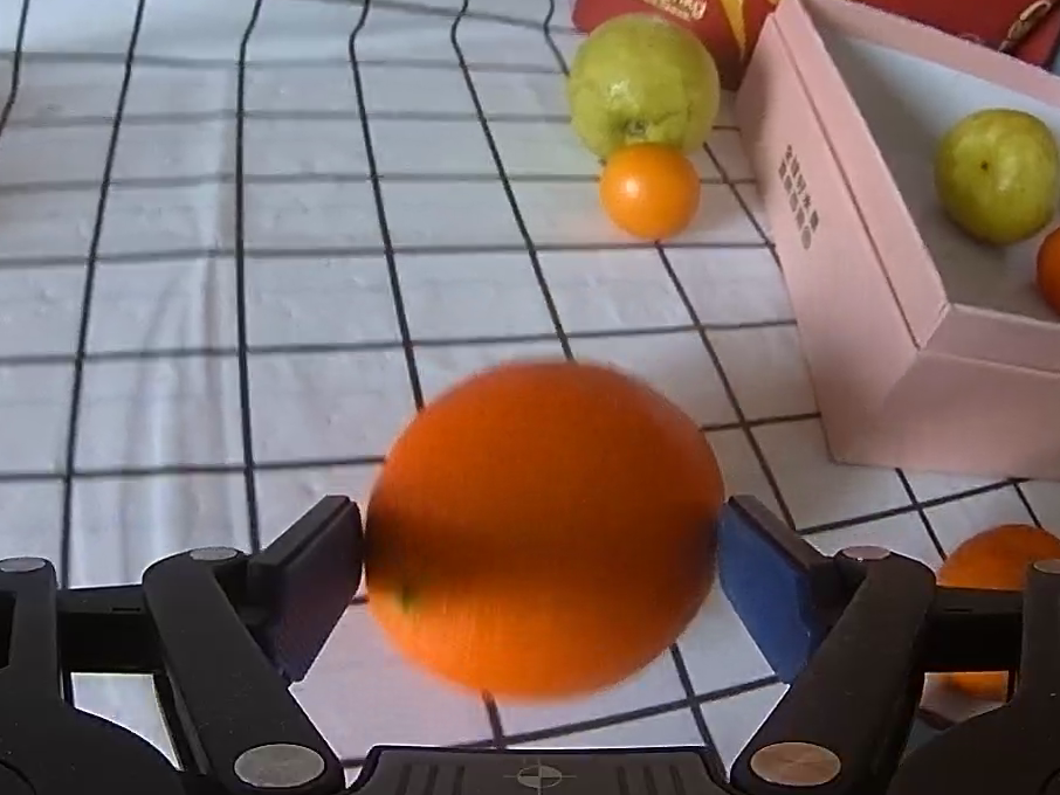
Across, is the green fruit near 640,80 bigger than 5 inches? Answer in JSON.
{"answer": false}
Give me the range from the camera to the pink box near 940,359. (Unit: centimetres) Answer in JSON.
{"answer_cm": 21.5}
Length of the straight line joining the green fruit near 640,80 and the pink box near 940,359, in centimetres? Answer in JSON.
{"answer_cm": 14.1}
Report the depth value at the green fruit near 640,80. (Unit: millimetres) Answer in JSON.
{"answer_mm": 295}
